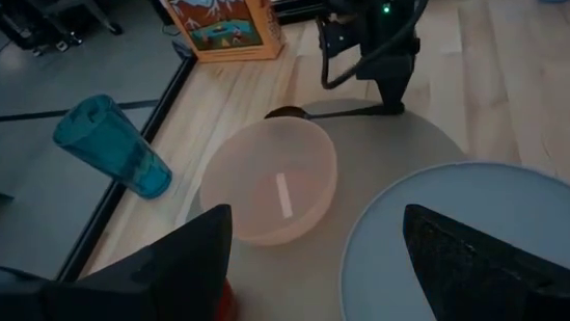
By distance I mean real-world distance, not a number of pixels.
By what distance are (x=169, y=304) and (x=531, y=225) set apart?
1.235ft

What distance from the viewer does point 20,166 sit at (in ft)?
7.87

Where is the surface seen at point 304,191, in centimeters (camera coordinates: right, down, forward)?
(2.6, 4.1, 44.3)

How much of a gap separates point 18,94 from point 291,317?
3.99 meters

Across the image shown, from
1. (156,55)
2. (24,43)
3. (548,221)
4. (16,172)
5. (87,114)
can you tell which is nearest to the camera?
(548,221)

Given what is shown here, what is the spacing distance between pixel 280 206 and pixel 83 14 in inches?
165.45

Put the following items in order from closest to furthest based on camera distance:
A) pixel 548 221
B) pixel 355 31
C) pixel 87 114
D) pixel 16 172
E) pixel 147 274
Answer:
pixel 147 274, pixel 548 221, pixel 355 31, pixel 87 114, pixel 16 172

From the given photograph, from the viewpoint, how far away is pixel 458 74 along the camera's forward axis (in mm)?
485

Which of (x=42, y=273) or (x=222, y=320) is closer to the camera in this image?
(x=222, y=320)

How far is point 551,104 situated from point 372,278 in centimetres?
31.3

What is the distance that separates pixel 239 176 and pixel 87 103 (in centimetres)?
23.2

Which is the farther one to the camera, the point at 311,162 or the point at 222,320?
the point at 311,162

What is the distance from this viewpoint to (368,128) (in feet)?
1.57

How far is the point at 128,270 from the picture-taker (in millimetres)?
64

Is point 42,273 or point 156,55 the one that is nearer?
point 42,273

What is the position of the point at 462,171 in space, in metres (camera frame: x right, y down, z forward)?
(0.201, 0.013, 0.375)

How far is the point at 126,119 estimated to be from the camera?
1.561 ft

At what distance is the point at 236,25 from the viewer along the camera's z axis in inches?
24.92

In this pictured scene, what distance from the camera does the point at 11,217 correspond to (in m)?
2.06

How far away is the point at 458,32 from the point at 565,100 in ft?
0.66

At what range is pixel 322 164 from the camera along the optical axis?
418mm

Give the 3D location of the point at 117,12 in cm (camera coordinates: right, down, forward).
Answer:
(-188.0, -165.9, 380.3)

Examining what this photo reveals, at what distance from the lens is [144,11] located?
3549 mm
